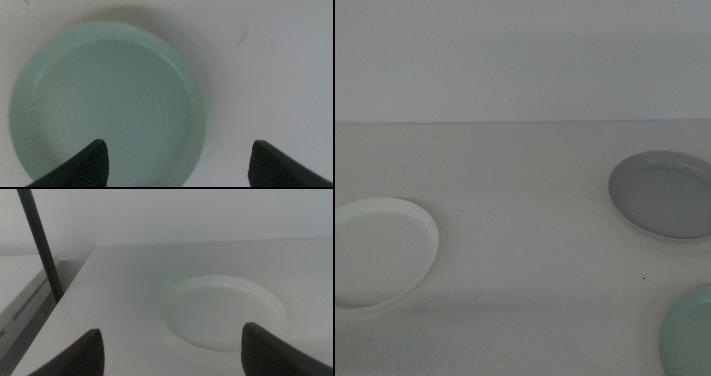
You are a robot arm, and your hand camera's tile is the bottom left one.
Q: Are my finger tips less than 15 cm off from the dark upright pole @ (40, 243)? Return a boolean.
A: false
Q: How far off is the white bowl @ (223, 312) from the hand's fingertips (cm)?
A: 27.3
